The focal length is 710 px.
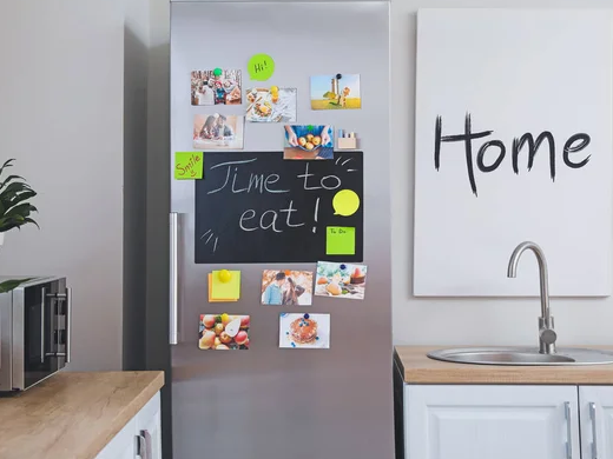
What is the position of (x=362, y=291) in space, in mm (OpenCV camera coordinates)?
(167, 184, 2127)

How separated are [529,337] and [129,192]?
1567 millimetres

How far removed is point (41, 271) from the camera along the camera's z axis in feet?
7.68

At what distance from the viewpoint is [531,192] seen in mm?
2659

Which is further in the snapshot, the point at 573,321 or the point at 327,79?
the point at 573,321

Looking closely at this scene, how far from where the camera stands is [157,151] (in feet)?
9.13

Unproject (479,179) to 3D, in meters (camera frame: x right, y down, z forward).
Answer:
(0.65, -0.19, 2.67)

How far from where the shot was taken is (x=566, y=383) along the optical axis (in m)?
2.10

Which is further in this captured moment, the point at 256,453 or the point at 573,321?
the point at 573,321

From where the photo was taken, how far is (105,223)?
7.70 feet

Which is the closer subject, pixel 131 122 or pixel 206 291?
pixel 206 291

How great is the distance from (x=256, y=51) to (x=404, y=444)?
1278 mm

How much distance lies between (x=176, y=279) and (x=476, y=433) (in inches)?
39.6

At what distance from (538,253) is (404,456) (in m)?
0.81

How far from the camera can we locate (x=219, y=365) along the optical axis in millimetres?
2129

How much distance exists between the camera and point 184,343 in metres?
2.13

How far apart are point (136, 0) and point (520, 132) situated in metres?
1.50

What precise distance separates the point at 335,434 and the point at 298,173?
79 centimetres

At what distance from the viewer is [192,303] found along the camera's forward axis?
7.00 feet

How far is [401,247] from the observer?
2.71 meters

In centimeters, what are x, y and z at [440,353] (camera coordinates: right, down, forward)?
(45, 42, 242)
